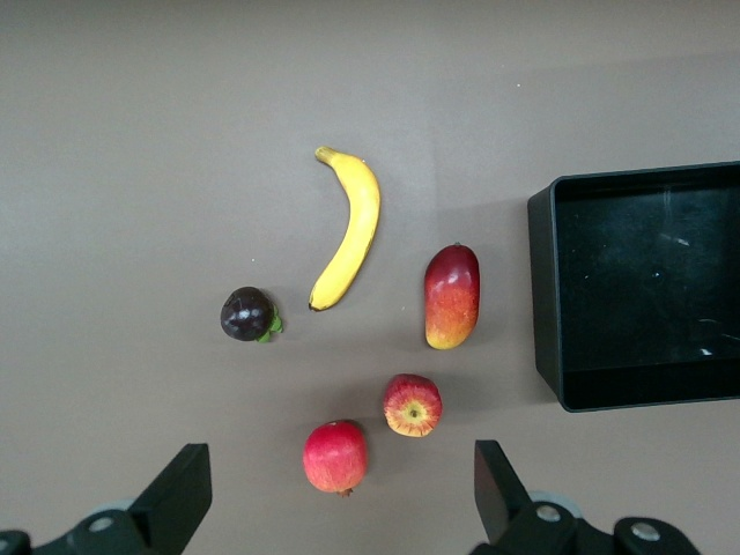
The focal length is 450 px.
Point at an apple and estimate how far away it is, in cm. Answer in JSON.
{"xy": [412, 405], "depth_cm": 49.9}
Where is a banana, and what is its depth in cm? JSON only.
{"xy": [350, 229], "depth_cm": 50.6}
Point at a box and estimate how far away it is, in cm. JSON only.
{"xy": [544, 302], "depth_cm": 49.2}
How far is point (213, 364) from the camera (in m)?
0.56
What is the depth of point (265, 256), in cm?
54.4
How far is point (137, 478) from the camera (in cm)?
57.4
